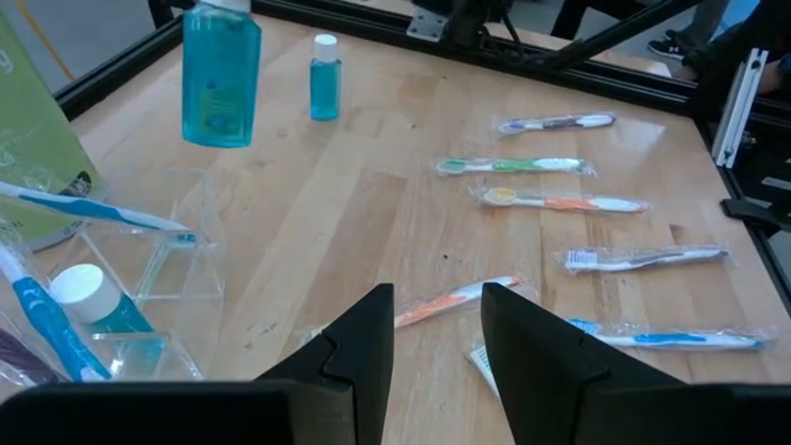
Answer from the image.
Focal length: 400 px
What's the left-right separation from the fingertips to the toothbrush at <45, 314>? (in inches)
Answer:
left by 6.5 in
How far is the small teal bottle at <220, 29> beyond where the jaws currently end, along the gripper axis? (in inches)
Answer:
4.4 in
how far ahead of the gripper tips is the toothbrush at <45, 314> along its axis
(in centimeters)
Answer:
5.2 cm
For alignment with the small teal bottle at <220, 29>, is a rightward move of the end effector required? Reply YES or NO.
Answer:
NO
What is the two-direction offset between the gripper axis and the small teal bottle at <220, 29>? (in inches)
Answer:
left by 3.8 in; up by 3.1 in
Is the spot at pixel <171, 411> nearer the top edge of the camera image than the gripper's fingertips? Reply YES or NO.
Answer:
NO
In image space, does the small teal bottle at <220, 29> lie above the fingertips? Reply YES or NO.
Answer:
YES
